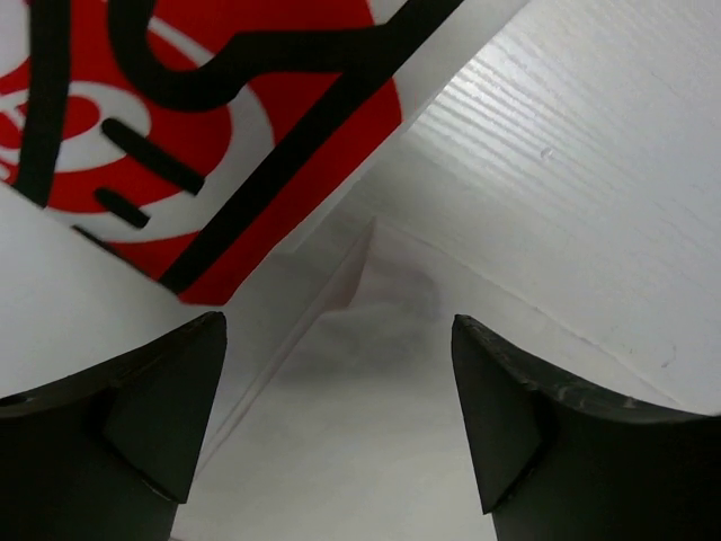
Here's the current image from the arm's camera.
Estimate the distance from the camera to the red-and-white printed t-shirt at (225, 113). Measure in centimetres. Answer in JSON. Answer: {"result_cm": 8.8}
What's the distance between point (518, 478) and the red-and-white printed t-shirt at (225, 113)? Measure in centimetres. Answer in JSON. Answer: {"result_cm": 9.3}
Which has the larger depth value, point (580, 98) or point (201, 277)? Answer in JSON. Answer: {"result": "point (580, 98)"}
Please tell me the depth of point (518, 478) as seen from the camera. Measure in centimetres. Answer in JSON. Answer: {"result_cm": 8.7}
